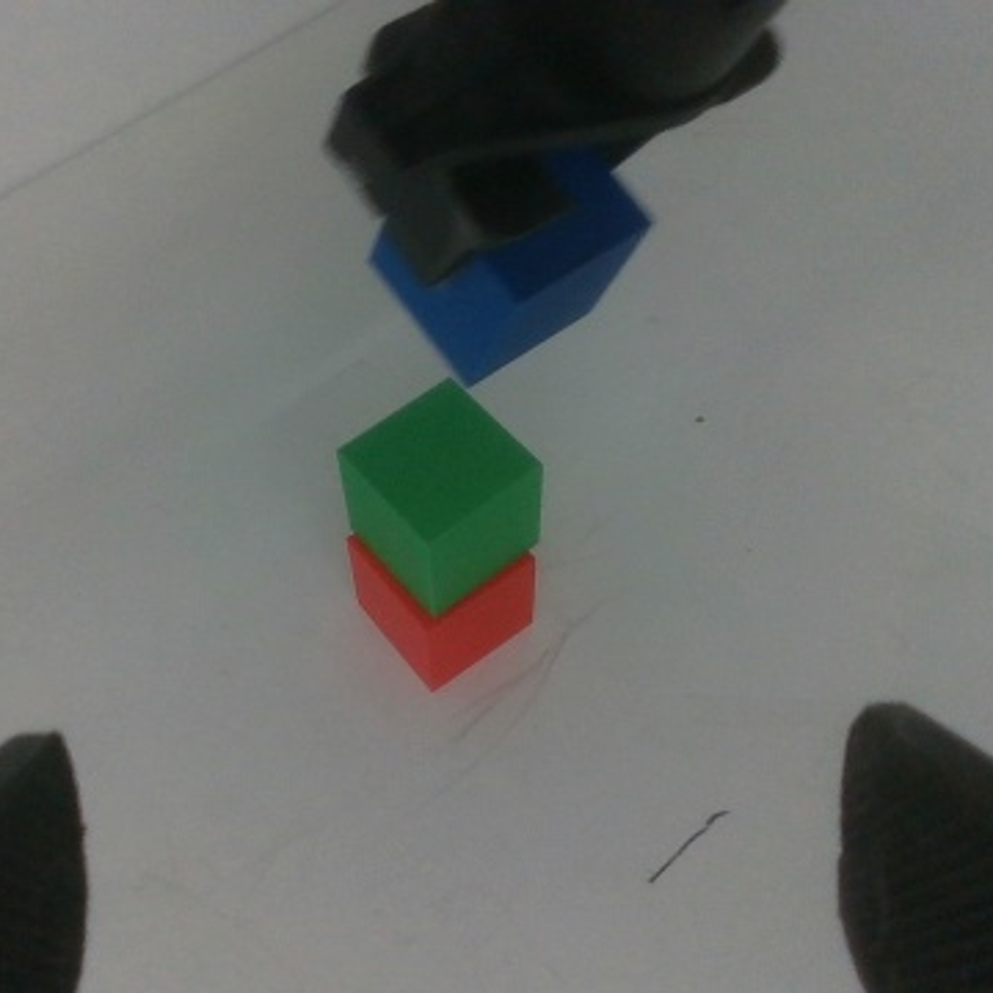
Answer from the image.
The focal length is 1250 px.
fingertip aim correction toward the thin dark scratch near (715,817) (mm; count left and down as positive) ... [-99, 203]
jaw alignment to the blue cube near (519,293) (mm; count left and down as positive) ... [-18, -5]
jaw tip to the green cube near (439,473) distance (mm) ... 287
the blue cube near (519,293) forward distance from tips along the gripper's pointing direction (mm) ... 198
axial distance tip to the thin dark scratch near (715,817) (mm) ... 274
